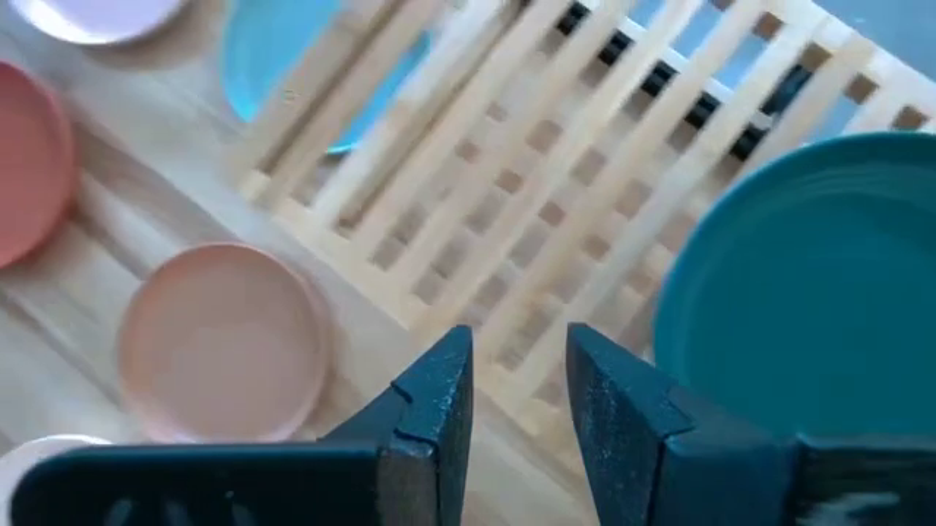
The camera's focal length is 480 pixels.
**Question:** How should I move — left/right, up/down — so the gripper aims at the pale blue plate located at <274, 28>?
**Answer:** left by 19.7 cm, up by 10.6 cm

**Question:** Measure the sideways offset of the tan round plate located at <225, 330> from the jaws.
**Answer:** left by 23.4 cm

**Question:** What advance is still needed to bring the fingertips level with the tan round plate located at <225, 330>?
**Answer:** 27.5 cm

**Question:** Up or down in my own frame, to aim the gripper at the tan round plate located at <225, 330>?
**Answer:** down

